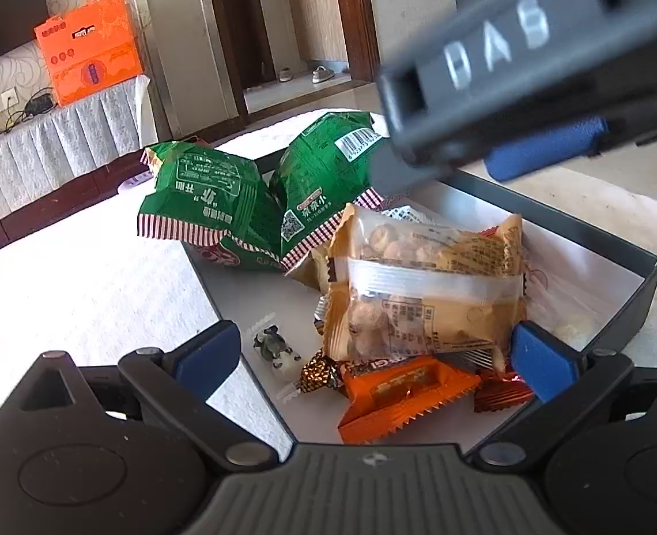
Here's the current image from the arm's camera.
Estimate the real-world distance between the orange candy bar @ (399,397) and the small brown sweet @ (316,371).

I'd say 0.044 metres.

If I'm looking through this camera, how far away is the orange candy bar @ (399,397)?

0.159 metres.

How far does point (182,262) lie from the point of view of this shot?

It's about 0.323 metres away.

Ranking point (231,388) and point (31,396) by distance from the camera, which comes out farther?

Point (231,388), it's more distant.

